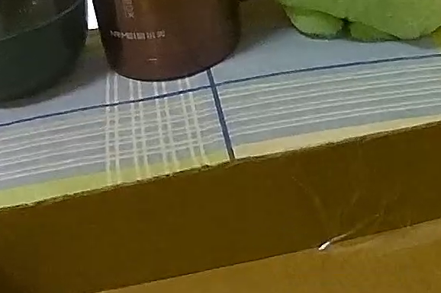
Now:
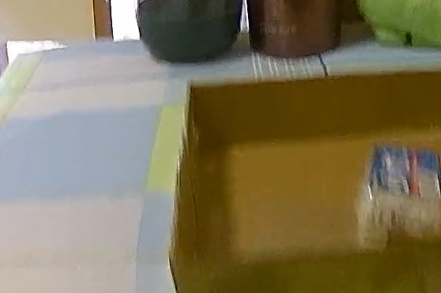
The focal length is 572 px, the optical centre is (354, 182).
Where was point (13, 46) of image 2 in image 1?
out of view
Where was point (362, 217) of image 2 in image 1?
out of view
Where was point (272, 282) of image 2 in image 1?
out of view
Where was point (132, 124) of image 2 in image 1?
out of view
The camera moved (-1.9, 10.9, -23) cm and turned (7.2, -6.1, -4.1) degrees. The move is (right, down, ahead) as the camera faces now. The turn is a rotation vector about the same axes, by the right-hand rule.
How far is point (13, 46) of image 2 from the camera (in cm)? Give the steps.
Match in image 1: out of view, so can't triangulate
Estimated depth: about 126.0 cm
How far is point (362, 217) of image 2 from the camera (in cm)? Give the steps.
Match in image 1: out of view, so can't triangulate
Estimated depth: about 37.0 cm
